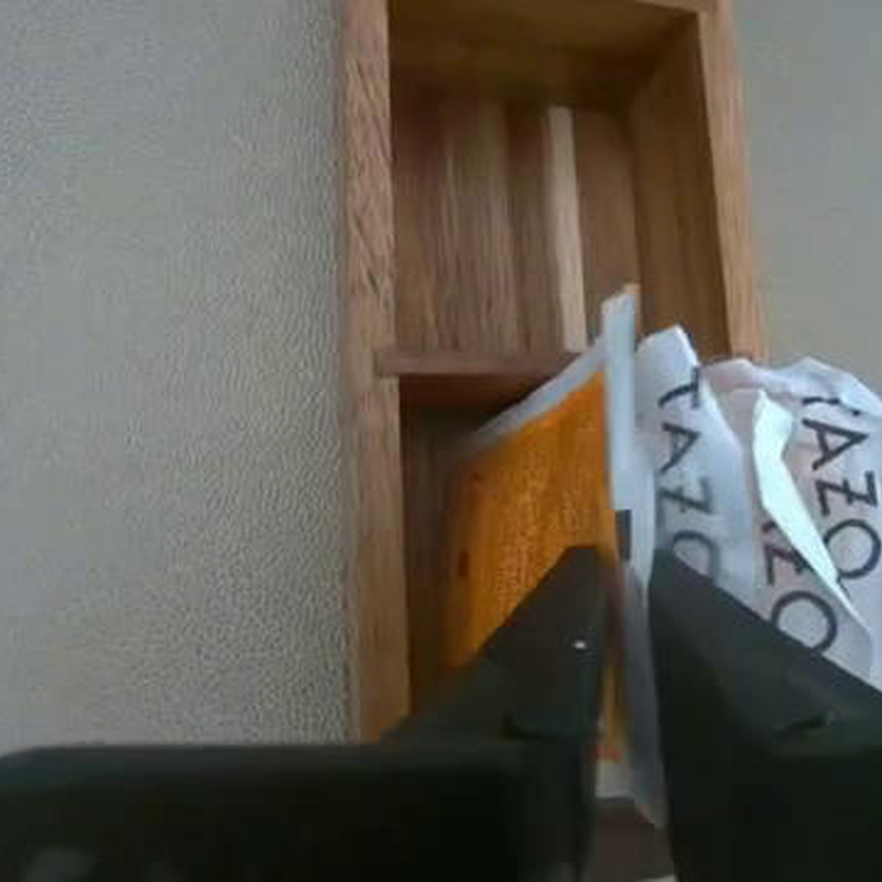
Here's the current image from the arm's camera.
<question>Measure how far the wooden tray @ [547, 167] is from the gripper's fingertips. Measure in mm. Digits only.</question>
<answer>119</answer>
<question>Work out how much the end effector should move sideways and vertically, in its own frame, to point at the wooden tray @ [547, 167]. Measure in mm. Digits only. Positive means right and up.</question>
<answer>[-12, 51]</answer>
